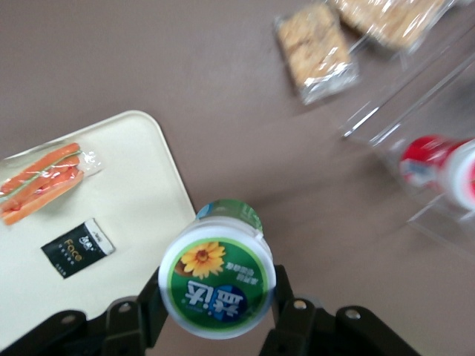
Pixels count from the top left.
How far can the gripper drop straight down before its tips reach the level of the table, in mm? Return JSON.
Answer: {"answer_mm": 237}
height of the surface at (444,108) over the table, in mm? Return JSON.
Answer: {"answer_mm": 0}
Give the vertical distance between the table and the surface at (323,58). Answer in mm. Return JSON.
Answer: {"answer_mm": 50}
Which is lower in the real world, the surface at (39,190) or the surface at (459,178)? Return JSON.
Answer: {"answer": "surface at (39,190)"}
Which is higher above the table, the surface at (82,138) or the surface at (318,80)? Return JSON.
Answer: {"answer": "surface at (318,80)"}
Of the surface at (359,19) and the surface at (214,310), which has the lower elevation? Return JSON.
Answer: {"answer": "surface at (359,19)"}
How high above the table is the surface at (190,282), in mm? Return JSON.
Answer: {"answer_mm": 265}
